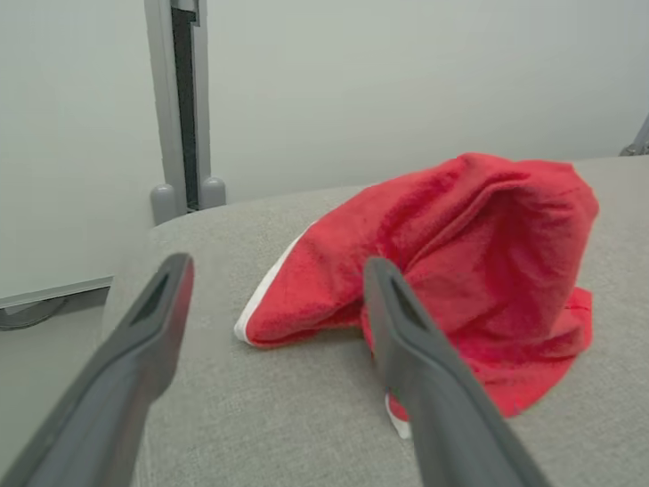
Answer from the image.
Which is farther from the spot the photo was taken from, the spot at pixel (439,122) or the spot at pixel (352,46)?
the spot at pixel (439,122)

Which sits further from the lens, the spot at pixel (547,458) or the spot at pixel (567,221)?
the spot at pixel (547,458)

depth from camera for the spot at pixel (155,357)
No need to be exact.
roughly 8 centimeters

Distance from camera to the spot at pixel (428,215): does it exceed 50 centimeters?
no

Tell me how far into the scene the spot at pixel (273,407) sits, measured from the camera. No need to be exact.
roughly 24 centimeters

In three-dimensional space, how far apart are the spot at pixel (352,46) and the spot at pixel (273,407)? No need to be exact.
roughly 58 centimeters

